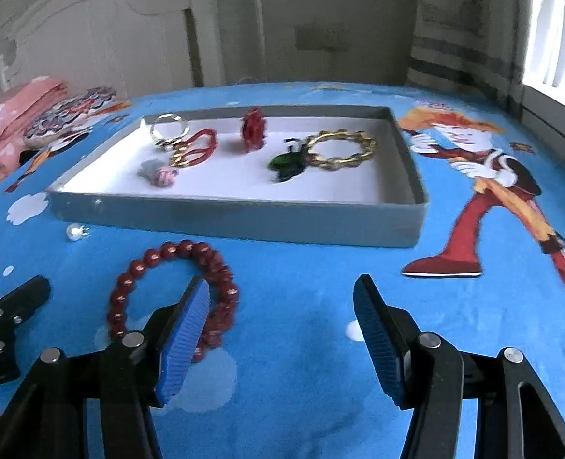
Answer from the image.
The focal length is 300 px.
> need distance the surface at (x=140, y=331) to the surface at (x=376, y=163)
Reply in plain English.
The estimated distance from the surface at (x=376, y=163) to the surface at (x=140, y=331) is 0.222 meters.
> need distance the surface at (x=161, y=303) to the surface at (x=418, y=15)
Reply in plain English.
The estimated distance from the surface at (x=418, y=15) to the surface at (x=161, y=303) is 0.803 meters.
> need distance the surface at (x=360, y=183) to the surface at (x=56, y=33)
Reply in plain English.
The estimated distance from the surface at (x=56, y=33) to the surface at (x=360, y=183) is 1.521 meters.
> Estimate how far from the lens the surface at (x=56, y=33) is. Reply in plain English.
From the lens, the surface at (x=56, y=33) is about 0.843 meters away.
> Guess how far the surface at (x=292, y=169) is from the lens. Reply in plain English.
In this image, the depth of the surface at (x=292, y=169) is roughly 0.234 meters.
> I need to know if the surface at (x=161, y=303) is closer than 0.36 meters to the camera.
yes
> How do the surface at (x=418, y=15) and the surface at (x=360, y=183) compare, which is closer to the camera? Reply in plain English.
Looking at the surface at (x=418, y=15) and the surface at (x=360, y=183), what sits nearer the lens is the surface at (x=360, y=183).
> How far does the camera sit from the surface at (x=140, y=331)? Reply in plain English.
The image puts the surface at (x=140, y=331) at a depth of 0.077 meters.
